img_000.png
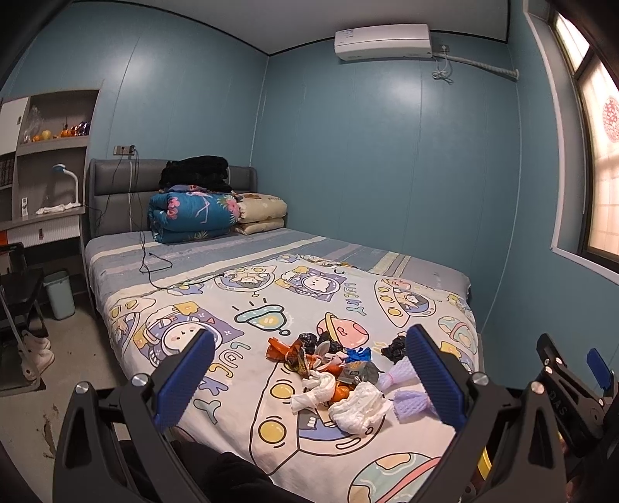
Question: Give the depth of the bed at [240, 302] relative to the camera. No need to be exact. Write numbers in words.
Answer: seventy-five centimetres

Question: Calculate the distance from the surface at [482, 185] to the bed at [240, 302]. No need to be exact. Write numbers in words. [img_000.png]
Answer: one hundred seventy-eight centimetres

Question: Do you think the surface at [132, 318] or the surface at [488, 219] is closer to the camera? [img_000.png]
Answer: the surface at [132, 318]

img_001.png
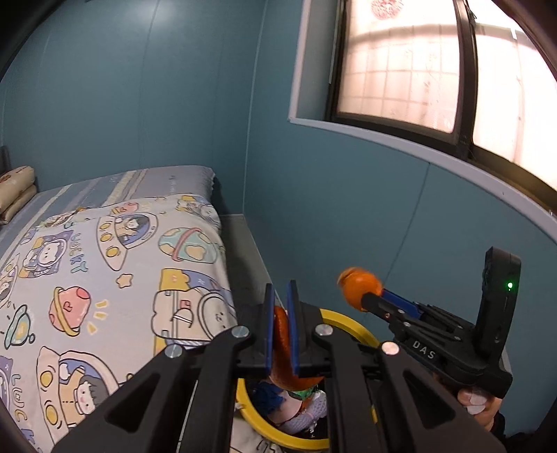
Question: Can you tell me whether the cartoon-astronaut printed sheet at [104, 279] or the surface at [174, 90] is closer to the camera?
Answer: the cartoon-astronaut printed sheet at [104, 279]

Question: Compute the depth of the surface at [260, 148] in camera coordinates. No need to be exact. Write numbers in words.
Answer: one hundred twenty-three centimetres

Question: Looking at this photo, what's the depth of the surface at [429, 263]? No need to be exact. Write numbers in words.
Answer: thirty-one centimetres

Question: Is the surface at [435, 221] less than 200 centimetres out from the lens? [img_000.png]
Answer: yes

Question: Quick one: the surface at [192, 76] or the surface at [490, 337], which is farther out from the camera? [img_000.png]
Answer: the surface at [192, 76]

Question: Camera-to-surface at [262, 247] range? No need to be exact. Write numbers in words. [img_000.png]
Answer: one hundred sixty-two centimetres

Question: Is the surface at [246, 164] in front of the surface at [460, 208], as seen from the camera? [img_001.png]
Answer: no

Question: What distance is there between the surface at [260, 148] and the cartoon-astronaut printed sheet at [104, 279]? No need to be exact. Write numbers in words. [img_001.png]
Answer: one hundred ten centimetres

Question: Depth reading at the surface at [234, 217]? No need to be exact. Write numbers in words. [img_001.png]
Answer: one hundred eighty-one centimetres

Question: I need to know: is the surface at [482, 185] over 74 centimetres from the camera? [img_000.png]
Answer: yes

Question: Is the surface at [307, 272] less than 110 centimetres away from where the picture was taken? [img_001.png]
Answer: yes

